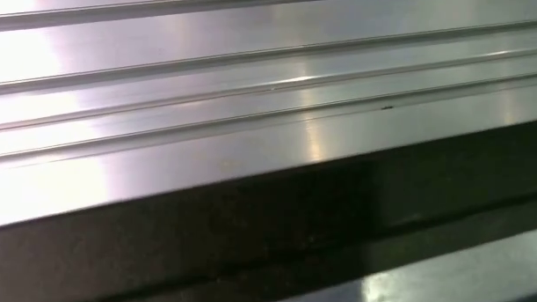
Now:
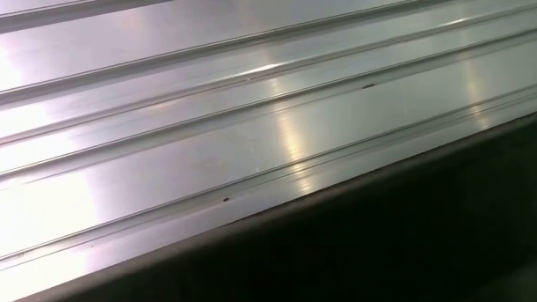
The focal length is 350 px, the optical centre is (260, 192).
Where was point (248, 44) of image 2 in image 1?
[277, 57]
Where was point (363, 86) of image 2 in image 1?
[382, 107]
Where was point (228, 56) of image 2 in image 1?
[257, 66]
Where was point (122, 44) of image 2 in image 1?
[162, 45]
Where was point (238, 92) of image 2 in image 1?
[262, 99]
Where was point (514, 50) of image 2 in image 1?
out of view
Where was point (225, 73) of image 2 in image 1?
[252, 81]
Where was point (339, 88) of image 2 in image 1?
[358, 107]
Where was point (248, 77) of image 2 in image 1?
[273, 87]
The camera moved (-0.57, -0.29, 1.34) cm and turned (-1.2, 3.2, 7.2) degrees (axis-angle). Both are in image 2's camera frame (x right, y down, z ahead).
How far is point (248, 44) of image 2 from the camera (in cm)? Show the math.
Match in image 1: (277, 57)
Lens distortion: small
Corrected for the turn = (277, 57) rotated by (1.2, -3.2, -7.2) degrees = (240, 49)
Disparity in x = 240 - 248 = -8 px, too small to triangulate
Estimated depth ≈ 20.7 cm
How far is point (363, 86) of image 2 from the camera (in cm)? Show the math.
Match in image 1: (382, 107)
Lens distortion: small
Corrected for the turn = (382, 107) rotated by (1.2, -3.2, -7.2) degrees = (349, 87)
Disparity in x = 349 - 363 = -14 px
Pixels from centre = 349 - 260 = 89 px
Depth = (focal length * move right - pixels from centre * move ahead) / disparity = (350 * (-0.57) - 89 * 1.34) / (-14) = (-199.5 - 119.26) / (-14) = -318.76 / (-14) = 22.8 cm
